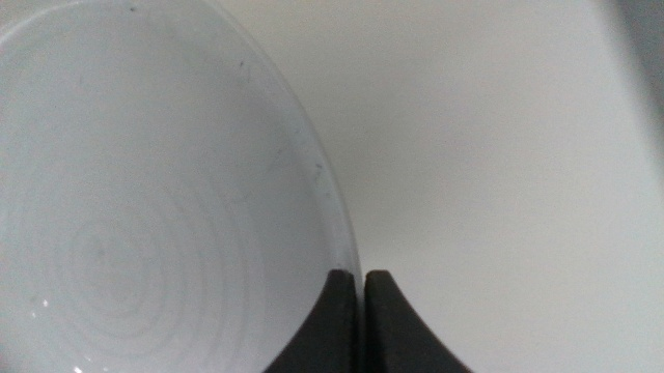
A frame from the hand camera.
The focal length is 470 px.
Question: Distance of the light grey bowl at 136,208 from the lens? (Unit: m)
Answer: 0.144 meters

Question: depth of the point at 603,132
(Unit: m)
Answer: 0.198 meters

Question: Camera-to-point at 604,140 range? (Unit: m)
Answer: 0.198 meters

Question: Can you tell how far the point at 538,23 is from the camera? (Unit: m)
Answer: 0.199 meters

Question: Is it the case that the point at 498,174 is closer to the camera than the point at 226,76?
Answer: No

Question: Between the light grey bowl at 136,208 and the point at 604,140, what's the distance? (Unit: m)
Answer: 0.184 meters

